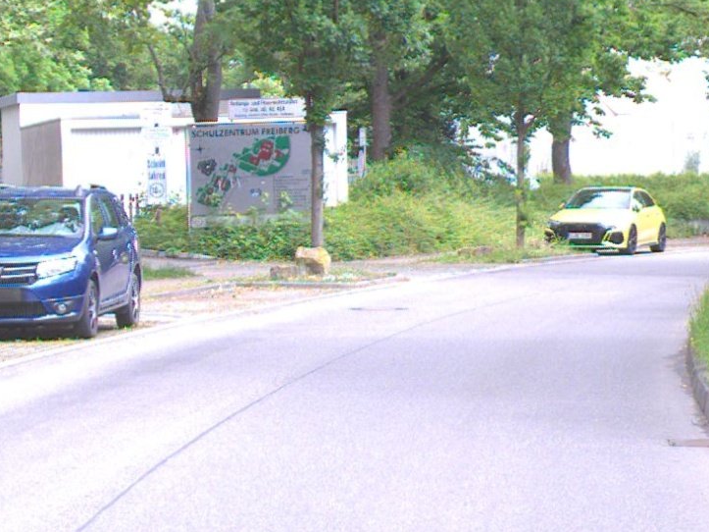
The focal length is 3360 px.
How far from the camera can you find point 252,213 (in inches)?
2579

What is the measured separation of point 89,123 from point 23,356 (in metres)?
47.7

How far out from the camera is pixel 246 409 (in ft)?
77.2

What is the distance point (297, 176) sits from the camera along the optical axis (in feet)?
214

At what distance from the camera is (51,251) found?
1290 inches

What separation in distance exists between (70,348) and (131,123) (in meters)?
46.3

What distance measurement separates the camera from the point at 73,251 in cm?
3255

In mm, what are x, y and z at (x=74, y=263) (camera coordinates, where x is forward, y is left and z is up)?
(32658, 2726, 26)

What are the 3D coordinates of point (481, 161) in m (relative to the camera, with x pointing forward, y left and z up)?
(78.75, -2.99, 2.43)

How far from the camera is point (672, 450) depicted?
794 inches

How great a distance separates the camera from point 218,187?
7760 cm

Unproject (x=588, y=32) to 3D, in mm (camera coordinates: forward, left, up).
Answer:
(65796, -4586, 4536)

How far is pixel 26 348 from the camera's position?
103ft

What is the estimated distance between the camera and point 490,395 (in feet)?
83.9
